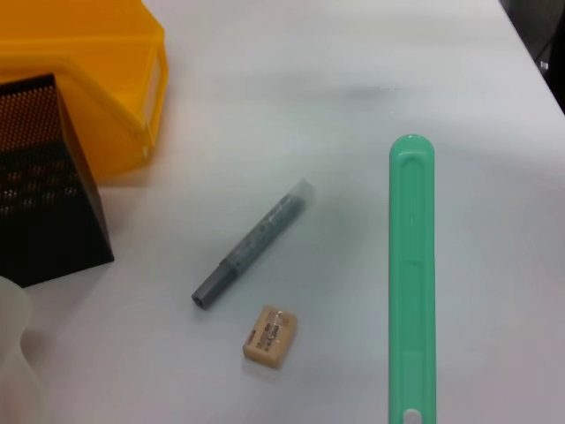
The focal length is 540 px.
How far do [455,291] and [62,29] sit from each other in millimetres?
377

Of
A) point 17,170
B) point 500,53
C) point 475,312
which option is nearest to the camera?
point 17,170

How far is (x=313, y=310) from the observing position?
1.124 feet

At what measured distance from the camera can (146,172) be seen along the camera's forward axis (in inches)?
17.20

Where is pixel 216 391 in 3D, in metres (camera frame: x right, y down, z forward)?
(-0.034, 0.101, 0.307)

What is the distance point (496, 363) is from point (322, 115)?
0.259 meters

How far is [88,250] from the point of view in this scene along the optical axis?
35.8cm

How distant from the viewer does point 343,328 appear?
333 mm

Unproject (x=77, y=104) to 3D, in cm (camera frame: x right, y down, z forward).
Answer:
(-13.5, -7.4, 36.7)

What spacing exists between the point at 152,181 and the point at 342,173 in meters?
0.152

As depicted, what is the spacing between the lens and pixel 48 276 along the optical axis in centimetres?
36.1

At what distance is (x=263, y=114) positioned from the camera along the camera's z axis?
0.487 meters

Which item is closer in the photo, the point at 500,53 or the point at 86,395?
the point at 86,395

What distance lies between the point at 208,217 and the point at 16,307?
15.0 cm

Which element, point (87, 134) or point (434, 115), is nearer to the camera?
point (87, 134)

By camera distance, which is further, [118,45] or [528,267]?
[118,45]

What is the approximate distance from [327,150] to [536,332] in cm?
20.8

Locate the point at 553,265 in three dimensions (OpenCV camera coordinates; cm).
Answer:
(18.5, 3.4, 36.3)

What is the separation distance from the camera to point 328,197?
0.412 metres

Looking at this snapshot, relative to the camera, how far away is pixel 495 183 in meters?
0.418

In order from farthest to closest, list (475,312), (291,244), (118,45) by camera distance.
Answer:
(118,45) → (291,244) → (475,312)

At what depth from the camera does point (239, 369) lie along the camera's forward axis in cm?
31.6

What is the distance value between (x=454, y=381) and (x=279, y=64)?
1.166 feet
